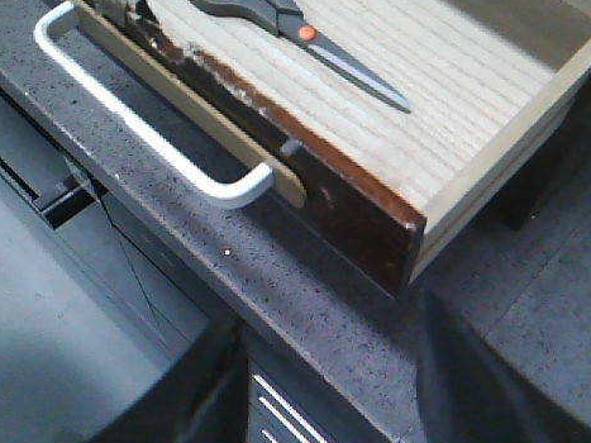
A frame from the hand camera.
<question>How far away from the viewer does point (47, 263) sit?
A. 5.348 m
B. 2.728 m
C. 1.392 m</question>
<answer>C</answer>
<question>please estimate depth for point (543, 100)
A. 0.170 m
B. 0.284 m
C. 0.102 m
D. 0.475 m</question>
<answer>B</answer>
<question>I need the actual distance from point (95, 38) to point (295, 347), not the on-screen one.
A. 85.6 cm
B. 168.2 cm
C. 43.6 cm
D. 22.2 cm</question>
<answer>D</answer>
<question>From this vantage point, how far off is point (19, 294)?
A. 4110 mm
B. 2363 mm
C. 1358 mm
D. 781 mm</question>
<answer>C</answer>
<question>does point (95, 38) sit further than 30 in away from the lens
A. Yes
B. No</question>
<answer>B</answer>
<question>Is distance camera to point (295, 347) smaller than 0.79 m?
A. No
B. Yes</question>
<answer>B</answer>
